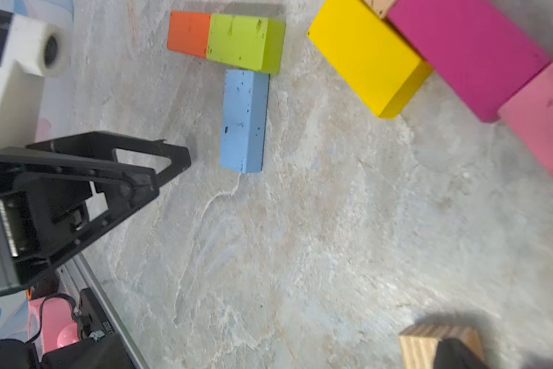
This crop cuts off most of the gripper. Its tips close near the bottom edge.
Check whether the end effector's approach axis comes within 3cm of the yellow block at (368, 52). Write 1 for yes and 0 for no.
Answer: 0
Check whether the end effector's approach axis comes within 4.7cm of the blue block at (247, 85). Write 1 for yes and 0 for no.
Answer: 1
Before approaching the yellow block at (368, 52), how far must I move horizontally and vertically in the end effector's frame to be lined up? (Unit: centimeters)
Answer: 3.7 right, then 4.3 up
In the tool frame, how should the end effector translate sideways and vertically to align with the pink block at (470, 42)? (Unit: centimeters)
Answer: 6.9 right, then 5.4 up
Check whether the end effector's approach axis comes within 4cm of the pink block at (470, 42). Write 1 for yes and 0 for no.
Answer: 0
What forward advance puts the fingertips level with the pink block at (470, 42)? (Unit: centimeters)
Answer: 8.2
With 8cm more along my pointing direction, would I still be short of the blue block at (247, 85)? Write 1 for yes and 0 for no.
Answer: 1
